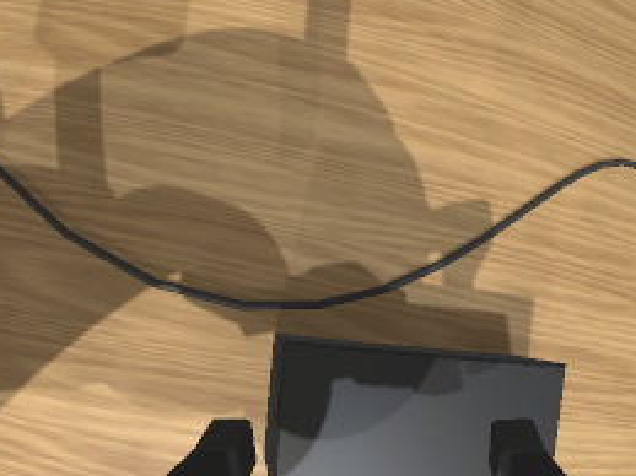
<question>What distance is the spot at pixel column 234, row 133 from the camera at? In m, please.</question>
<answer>approximately 0.211m</answer>
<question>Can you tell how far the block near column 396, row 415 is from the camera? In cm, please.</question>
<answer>approximately 16.5cm</answer>
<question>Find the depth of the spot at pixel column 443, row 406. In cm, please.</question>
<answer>approximately 16.7cm</answer>
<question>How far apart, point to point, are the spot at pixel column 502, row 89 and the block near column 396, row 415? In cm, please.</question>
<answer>approximately 14.6cm</answer>
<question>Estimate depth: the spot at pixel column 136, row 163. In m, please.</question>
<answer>approximately 0.204m</answer>
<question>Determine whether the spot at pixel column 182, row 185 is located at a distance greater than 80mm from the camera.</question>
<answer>yes</answer>
